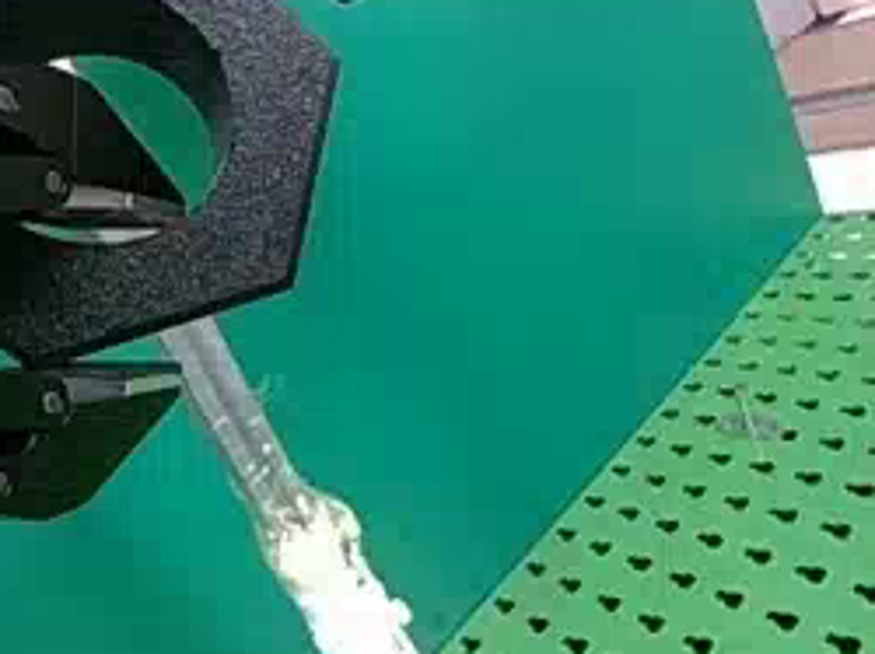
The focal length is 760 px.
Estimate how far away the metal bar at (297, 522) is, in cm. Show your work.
True span ≈ 3.6 cm
Endpoints: (260, 543), (336, 501)
Span in pixels = √((336 - 260)² + (543 - 501)²) = 87 px
Depth = focal length × true span / span in pixels = 760 × 3.6 / 87 = 31.4 cm
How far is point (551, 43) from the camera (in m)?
0.81
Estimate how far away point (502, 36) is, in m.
0.77
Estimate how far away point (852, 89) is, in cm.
184.1
